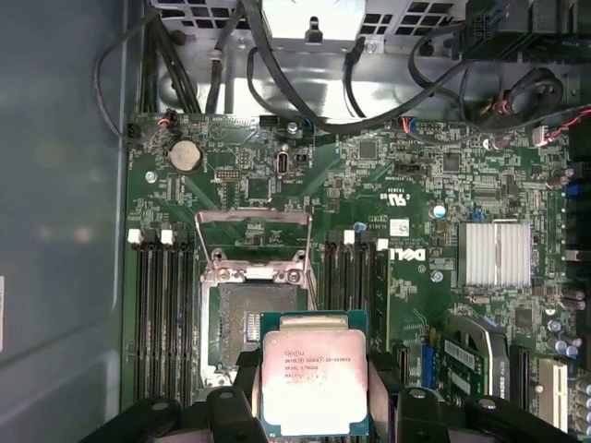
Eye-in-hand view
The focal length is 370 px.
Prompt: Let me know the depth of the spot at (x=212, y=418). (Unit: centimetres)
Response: The camera is 9 centimetres from the spot at (x=212, y=418).

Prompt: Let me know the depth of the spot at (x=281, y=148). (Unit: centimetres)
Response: The camera is 24 centimetres from the spot at (x=281, y=148).

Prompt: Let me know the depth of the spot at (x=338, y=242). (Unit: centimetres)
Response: The camera is 23 centimetres from the spot at (x=338, y=242).

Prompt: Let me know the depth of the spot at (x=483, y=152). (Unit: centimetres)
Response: The camera is 25 centimetres from the spot at (x=483, y=152).

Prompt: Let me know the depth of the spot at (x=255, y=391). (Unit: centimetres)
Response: The camera is 12 centimetres from the spot at (x=255, y=391).

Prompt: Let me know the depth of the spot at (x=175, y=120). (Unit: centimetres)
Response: The camera is 24 centimetres from the spot at (x=175, y=120).

